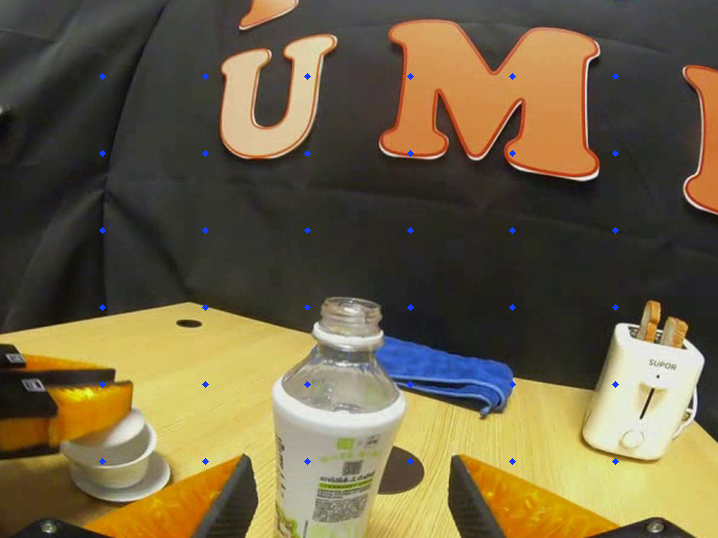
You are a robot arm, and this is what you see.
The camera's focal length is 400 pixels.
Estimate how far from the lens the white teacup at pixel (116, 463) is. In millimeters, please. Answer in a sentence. Looking through the camera, the white teacup at pixel (116, 463) is about 194 mm away.
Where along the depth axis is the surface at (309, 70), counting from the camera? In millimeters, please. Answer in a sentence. From the lens, the surface at (309, 70) is about 638 mm away.
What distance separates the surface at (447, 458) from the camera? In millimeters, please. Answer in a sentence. The surface at (447, 458) has a depth from the camera of 346 mm.
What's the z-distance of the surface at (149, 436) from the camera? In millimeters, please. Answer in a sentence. From the lens, the surface at (149, 436) is about 227 mm away.
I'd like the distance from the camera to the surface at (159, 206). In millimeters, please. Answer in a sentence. The depth of the surface at (159, 206) is 822 mm.
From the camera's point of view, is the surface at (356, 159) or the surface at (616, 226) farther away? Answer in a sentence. Of the surface at (616, 226) and the surface at (356, 159), the one with the larger depth is the surface at (356, 159).
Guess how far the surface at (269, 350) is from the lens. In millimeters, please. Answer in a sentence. From where the picture was taken, the surface at (269, 350) is about 612 mm away.
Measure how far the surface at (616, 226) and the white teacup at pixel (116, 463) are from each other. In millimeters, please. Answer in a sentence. The distance separating the surface at (616, 226) and the white teacup at pixel (116, 463) is roughly 640 mm.
